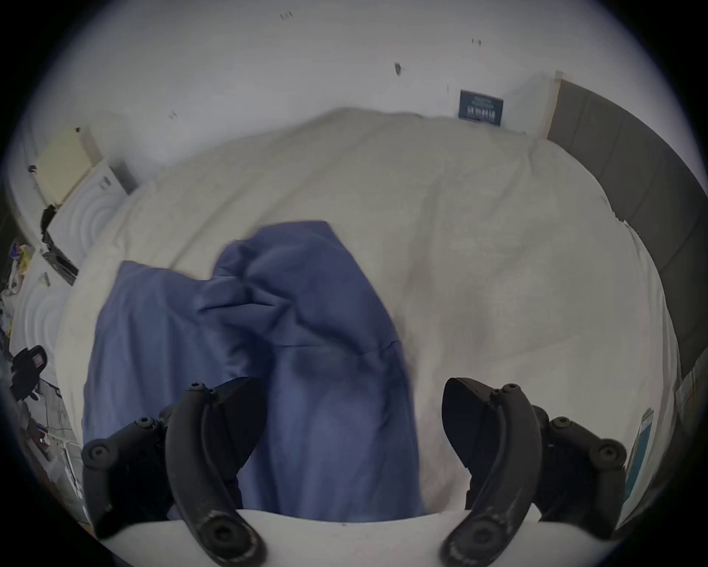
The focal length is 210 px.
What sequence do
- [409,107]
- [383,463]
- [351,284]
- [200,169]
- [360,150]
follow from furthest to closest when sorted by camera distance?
[409,107] → [200,169] → [360,150] → [351,284] → [383,463]

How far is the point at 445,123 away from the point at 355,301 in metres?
0.640

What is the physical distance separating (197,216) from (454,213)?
1.385ft

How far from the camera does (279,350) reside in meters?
0.162

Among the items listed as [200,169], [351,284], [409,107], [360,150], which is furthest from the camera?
[409,107]

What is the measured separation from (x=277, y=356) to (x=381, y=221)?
0.179 m

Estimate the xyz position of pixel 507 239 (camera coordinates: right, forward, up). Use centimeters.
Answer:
(17.7, 19.7, 5.1)

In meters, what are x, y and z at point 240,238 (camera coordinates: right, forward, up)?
(-0.151, 0.251, 0.060)

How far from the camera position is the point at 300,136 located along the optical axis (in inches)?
17.63

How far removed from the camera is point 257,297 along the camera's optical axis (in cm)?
18.6

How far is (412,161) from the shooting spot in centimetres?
31.2

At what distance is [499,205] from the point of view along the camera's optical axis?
0.228 m

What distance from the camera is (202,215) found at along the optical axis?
30.4 cm

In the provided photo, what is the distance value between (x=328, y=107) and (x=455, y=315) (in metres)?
0.797

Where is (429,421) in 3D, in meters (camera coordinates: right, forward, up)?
(0.056, 0.127, -0.101)

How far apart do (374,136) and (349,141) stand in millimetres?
58

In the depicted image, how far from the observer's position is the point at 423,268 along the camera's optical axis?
0.193 meters

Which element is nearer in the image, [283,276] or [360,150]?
[283,276]

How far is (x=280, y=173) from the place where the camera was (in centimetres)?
33.7

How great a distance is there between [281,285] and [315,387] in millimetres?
99

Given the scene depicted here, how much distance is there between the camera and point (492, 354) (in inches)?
5.61

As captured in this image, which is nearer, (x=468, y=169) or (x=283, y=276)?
(x=283, y=276)

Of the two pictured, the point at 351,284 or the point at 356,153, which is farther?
the point at 356,153
